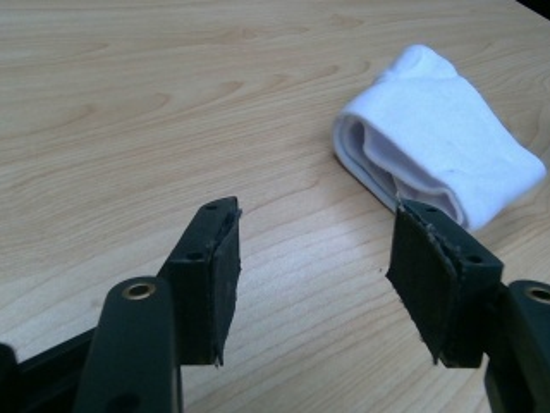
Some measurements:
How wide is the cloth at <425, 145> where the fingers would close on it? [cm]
9.1 cm
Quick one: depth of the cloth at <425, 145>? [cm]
18.1 cm
